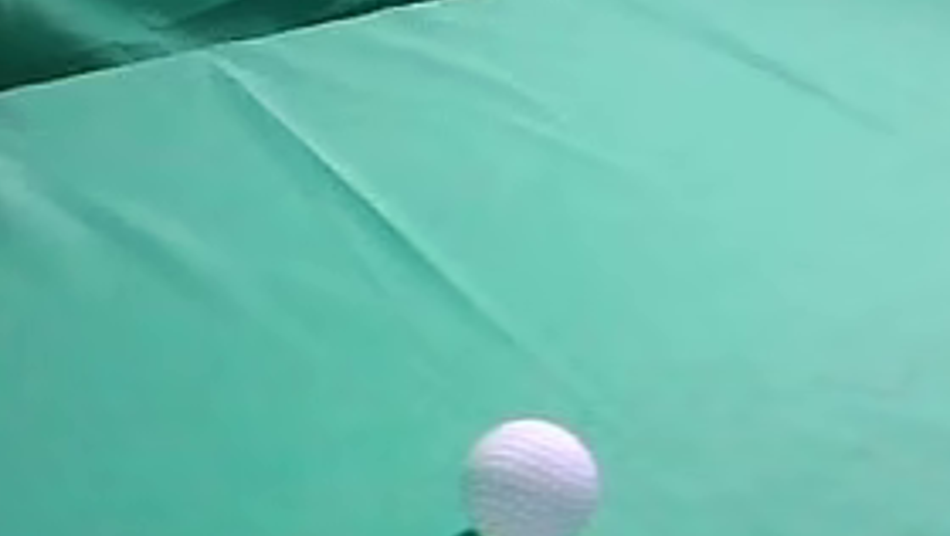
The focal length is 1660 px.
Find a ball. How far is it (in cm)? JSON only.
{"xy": [534, 473], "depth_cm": 47.7}
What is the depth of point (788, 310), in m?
0.61
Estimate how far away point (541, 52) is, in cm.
80.2
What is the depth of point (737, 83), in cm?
77.1
